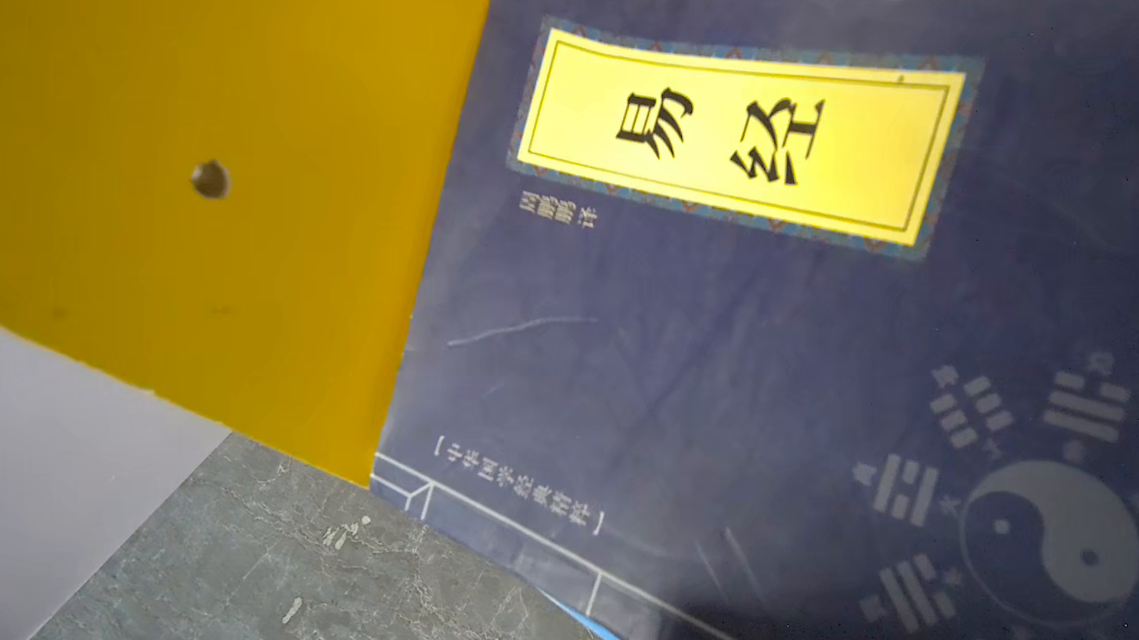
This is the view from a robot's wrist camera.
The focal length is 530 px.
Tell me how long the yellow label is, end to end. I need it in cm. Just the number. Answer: 8.8
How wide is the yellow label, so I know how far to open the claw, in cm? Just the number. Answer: 2.9
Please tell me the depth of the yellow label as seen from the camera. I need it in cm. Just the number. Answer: 10.1
